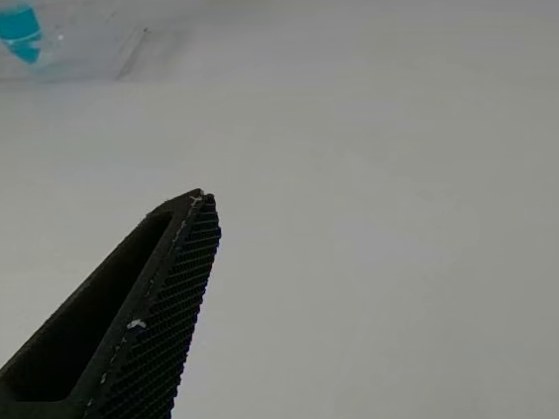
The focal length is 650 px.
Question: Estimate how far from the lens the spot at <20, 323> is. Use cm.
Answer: 33.8 cm

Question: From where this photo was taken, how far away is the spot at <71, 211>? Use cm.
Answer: 40.0 cm

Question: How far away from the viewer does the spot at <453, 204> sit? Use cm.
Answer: 34.3 cm

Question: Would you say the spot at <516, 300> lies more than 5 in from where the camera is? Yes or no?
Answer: yes

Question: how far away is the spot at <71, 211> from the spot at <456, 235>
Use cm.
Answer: 22.1 cm

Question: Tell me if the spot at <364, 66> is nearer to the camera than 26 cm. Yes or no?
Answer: no

